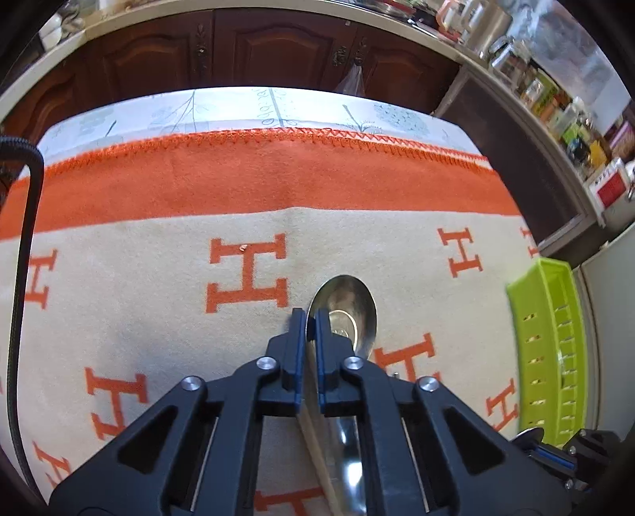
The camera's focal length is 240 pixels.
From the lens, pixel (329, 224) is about 16 centimeters away.
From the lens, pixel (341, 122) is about 23 centimeters away.
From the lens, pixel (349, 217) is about 17 centimeters away.
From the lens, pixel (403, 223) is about 18 centimeters away.
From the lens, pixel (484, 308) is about 16 centimeters away.
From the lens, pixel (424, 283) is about 16 centimeters away.
